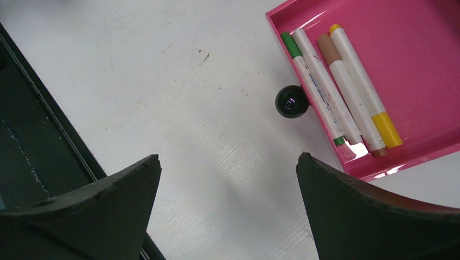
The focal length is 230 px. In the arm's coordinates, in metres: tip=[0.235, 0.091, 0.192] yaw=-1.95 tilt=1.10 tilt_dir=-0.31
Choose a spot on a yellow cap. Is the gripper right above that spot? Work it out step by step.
Yellow cap: at (382, 121)
Spot straight below the gripper: (247, 172)
Error right in the picture ≈ 0.122 m
Error up in the picture ≈ 0.036 m
Picture right, in the arm's axes = (cos(yaw), sin(yaw)) = (cos(-1.95), sin(-1.95)) = (-0.370, -0.929)
Picture up, in the arm's axes = (-sin(yaw), cos(yaw)) = (0.929, -0.370)
Move = error right * picture right + error up * picture up = 0.122 * (-0.370, -0.929) + 0.036 * (0.929, -0.370) = (-0.012, -0.127) m
Target = tip + move = (0.235, 0.091) + (-0.012, -0.127) = (0.223, -0.036) m
Length of the move = sqrt((-0.012)^2 + (-0.127)^2) = 0.128 m
Lined up (within 0.02 m)? 0.128 >= 0.02, so no
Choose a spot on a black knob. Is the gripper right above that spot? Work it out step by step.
Black knob: at (291, 102)
Spot straight below the gripper: (247, 172)
Error right in the picture ≈ 0.048 m
Error up in the picture ≈ 0.055 m
Picture right, in the arm's axes = (cos(yaw), sin(yaw)) = (cos(-1.95), sin(-1.95)) = (-0.370, -0.929)
Picture up, in the arm's axes = (-sin(yaw), cos(yaw)) = (0.929, -0.370)
Move = error right * picture right + error up * picture up = 0.048 * (-0.370, -0.929) + 0.055 * (0.929, -0.370) = (0.033, -0.065) m
Target = tip + move = (0.235, 0.091) + (0.033, -0.065) = (0.268, 0.026) m
Length of the move = sqrt(0.033^2 + (-0.065)^2) = 0.073 m
Lined up (within 0.02 m)? 0.073 >= 0.02, so no
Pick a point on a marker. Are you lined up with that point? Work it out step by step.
Marker: at (353, 65)
Spot straight below the gripper: (247, 172)
Error right in the picture ≈ 0.106 m
Error up in the picture ≈ 0.088 m
Picture right, in the arm's axes = (cos(yaw), sin(yaw)) = (cos(-1.95), sin(-1.95)) = (-0.370, -0.929)
Picture up, in the arm's axes = (-sin(yaw), cos(yaw)) = (0.929, -0.370)
Move = error right * picture right + error up * picture up = 0.106 * (-0.370, -0.929) + 0.088 * (0.929, -0.370) = (0.043, -0.131) m
Target = tip + move = (0.235, 0.091) + (0.043, -0.131) = (0.278, -0.040) m
Length of the move = sqrt(0.043^2 + (-0.131)^2) = 0.138 m
Lined up (within 0.02 m)? 0.138 >= 0.02, so no
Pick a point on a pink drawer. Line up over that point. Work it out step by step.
Pink drawer: at (403, 32)
Spot straight below the gripper: (247, 172)
Error right in the picture ≈ 0.149 m
Error up in the picture ≈ 0.117 m
Picture right, in the arm's axes = (cos(yaw), sin(yaw)) = (cos(-1.95), sin(-1.95)) = (-0.370, -0.929)
Picture up, in the arm's axes = (-sin(yaw), cos(yaw)) = (0.929, -0.370)
Move = error right * picture right + error up * picture up = 0.149 * (-0.370, -0.929) + 0.117 * (0.929, -0.370) = (0.054, -0.182) m
Target = tip + move = (0.235, 0.091) + (0.054, -0.182) = (0.289, -0.091) m
Length of the move = sqrt(0.054^2 + (-0.182)^2) = 0.190 m
Lined up before the move (within 0.02 m)? 0.190 >= 0.02, so no
